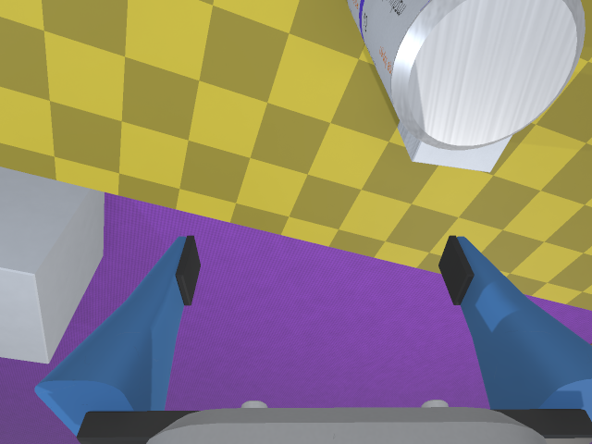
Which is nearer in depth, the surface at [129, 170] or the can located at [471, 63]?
In the depth comparison of the surface at [129, 170] and the can located at [471, 63], the closer one is the can located at [471, 63].
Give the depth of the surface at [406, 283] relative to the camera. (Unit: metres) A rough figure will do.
The camera is separated from the surface at [406, 283] by 1.81 metres.
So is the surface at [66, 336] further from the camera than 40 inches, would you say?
yes
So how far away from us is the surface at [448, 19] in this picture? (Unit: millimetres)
Seen from the camera, the surface at [448, 19] lies at a depth of 98 millimetres.
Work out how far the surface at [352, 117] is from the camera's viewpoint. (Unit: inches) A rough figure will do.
From the viewpoint of this photo, the surface at [352, 117] is 10 inches away.
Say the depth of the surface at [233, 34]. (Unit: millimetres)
The depth of the surface at [233, 34] is 225 millimetres.
